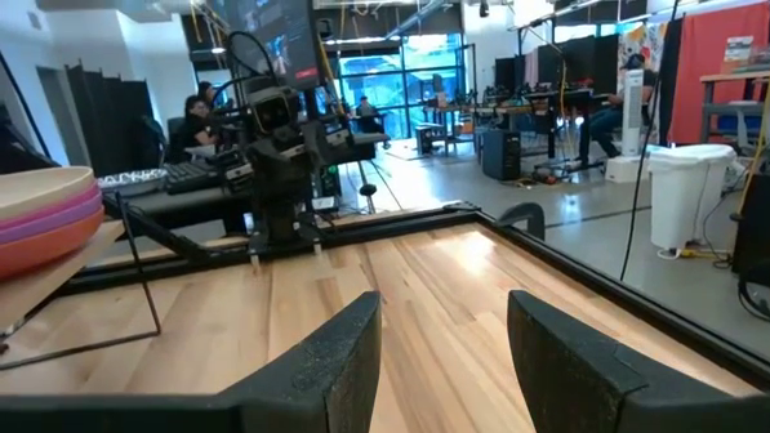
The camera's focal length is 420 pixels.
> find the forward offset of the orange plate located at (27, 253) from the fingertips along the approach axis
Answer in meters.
0.180 m
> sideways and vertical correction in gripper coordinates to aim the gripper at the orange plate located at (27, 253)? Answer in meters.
left: 0.289 m, down: 0.063 m
